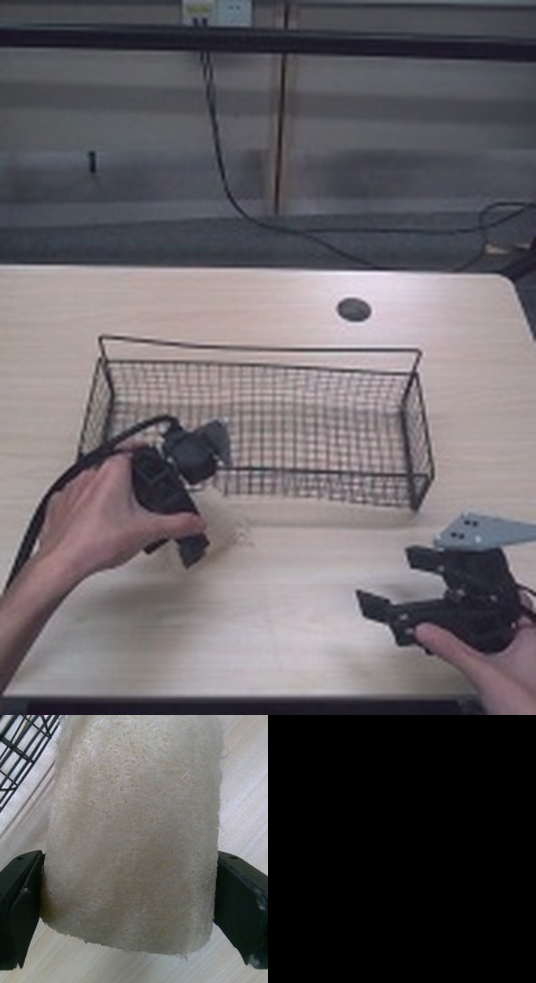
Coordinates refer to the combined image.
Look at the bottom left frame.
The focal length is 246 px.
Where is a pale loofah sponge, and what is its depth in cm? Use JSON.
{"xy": [135, 828], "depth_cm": 6.9}
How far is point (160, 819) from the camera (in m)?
0.07
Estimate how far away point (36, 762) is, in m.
0.12
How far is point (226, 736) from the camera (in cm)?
12.2
